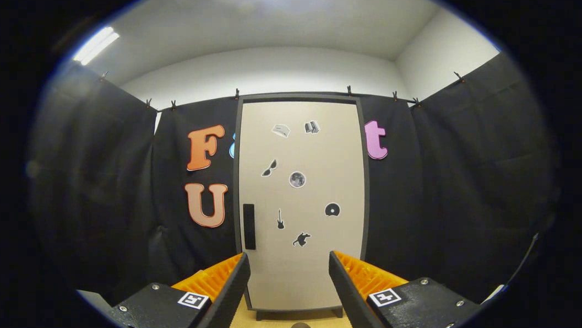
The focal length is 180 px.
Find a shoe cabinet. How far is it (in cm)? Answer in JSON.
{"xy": [302, 205], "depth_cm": 46.8}
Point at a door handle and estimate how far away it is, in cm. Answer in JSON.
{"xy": [249, 226], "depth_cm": 45.2}
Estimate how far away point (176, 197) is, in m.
1.004
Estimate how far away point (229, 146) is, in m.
1.003
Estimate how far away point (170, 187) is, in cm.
101.0
